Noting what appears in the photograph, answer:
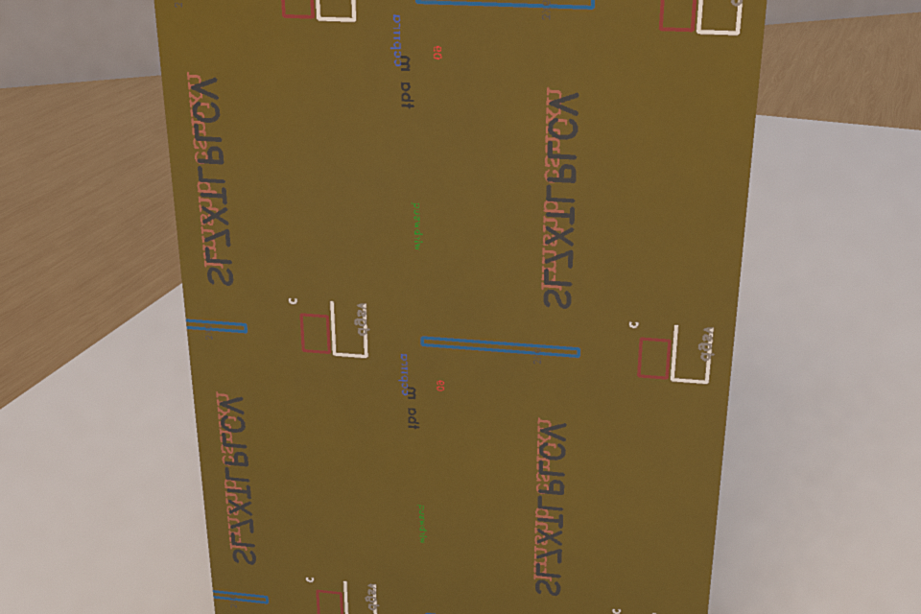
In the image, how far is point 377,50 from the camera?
0.202m

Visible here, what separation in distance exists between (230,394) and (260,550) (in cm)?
3.4

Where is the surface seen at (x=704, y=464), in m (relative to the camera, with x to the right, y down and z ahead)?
(0.043, 0.027, 0.223)

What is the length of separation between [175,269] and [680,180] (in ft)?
6.283

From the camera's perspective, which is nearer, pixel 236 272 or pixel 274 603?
pixel 236 272

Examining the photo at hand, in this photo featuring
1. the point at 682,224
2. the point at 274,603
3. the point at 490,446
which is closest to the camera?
the point at 682,224

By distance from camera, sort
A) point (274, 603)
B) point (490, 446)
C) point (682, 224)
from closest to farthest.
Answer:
point (682, 224)
point (490, 446)
point (274, 603)

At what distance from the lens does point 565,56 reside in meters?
0.198

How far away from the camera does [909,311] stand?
1.510 ft

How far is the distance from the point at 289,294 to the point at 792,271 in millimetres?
315

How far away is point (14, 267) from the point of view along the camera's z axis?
206.1cm

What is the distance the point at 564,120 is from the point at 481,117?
1.3 centimetres

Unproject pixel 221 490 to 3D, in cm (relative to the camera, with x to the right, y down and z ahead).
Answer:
(-4.5, 3.5, 24.2)

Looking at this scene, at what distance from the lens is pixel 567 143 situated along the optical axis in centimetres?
20.3

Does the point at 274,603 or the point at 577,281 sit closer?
the point at 577,281

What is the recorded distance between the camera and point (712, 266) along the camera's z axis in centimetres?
20.8

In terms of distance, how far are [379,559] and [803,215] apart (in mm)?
359

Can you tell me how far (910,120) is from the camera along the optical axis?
282.0cm

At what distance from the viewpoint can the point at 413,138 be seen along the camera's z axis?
0.680 ft

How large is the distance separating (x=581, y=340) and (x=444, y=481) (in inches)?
1.52

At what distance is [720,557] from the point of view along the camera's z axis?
32.4 centimetres

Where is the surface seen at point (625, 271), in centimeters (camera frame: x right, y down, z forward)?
(2.7, -0.6, 21.0)
